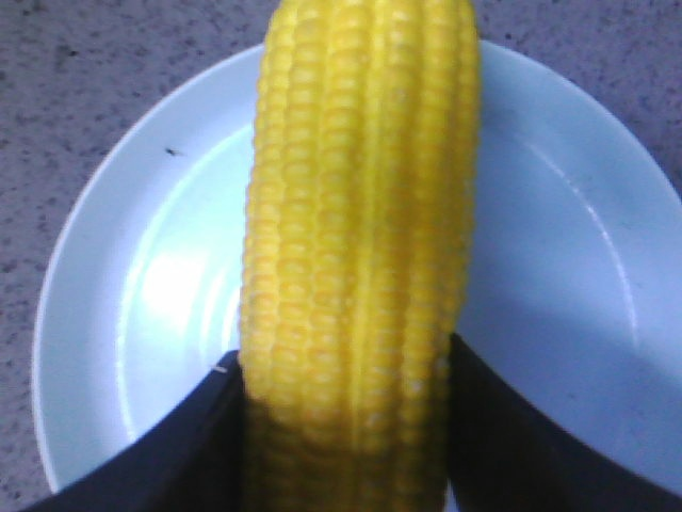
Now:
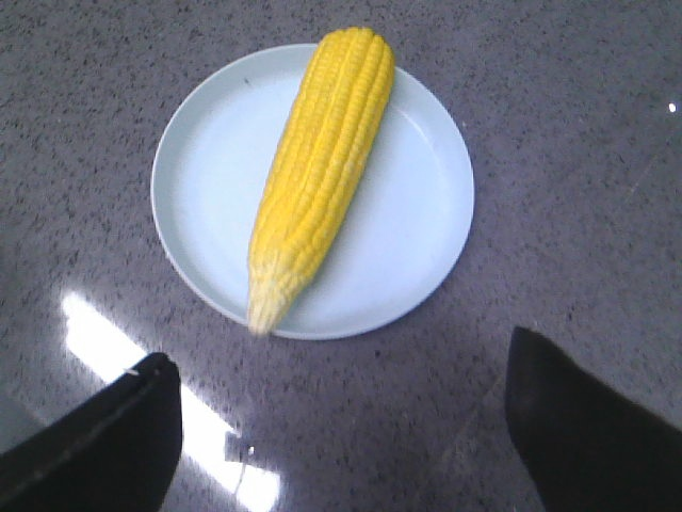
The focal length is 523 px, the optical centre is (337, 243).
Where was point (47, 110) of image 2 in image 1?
out of view
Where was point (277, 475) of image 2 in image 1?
out of view
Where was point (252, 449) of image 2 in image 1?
out of view
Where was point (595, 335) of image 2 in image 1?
out of view
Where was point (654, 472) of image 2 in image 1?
on the gripper
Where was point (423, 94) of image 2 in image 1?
[557, 89]
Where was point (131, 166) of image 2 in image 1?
[22, 357]
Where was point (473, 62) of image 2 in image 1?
out of view
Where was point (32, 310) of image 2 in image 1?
out of view
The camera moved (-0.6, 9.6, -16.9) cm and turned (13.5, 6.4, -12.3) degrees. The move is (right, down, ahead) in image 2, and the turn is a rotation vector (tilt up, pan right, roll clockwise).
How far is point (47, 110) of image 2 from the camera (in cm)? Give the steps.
Same point in image 1: out of view, so can't triangulate
Depth by eye ~ 32.4 cm
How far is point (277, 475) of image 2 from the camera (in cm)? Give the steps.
Same point in image 1: out of view, so can't triangulate
Depth by eye ~ 27.8 cm
